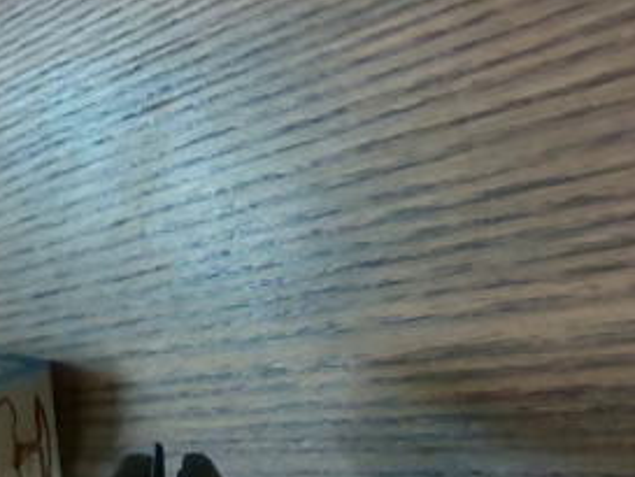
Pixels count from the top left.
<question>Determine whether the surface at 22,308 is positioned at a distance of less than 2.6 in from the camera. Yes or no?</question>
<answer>No.</answer>
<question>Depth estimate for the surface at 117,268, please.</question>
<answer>5.1 in.</answer>
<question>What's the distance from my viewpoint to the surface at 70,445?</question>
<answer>5.5 in.</answer>
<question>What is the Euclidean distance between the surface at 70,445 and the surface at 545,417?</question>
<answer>3.3 in.</answer>
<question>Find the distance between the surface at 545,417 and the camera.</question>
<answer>4.1 in.</answer>
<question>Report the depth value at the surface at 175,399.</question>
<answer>5.0 in.</answer>
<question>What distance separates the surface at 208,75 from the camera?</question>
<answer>4.6 in.</answer>
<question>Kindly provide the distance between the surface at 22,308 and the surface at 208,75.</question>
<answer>2.4 in.</answer>
